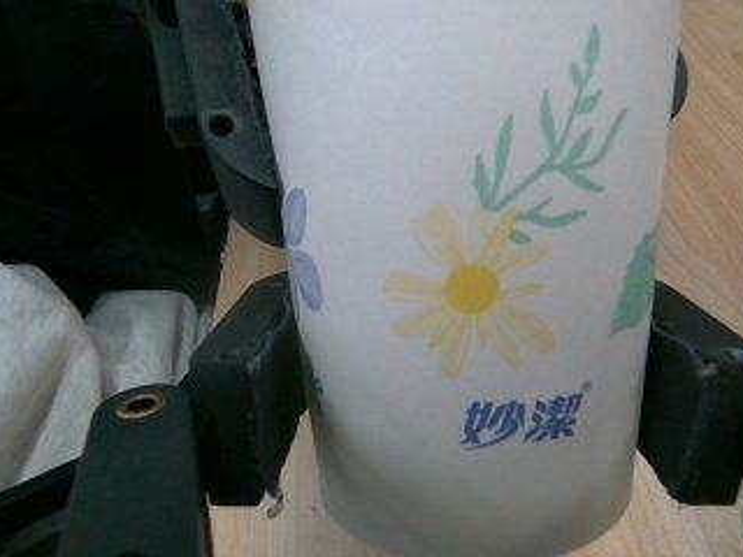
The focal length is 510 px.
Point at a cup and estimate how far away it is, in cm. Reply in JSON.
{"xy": [470, 112], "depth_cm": 5.5}
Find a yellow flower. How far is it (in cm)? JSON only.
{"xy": [465, 302], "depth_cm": 6.1}
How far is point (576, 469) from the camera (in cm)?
7.0
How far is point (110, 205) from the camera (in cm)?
34.0
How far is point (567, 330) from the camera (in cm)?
6.3
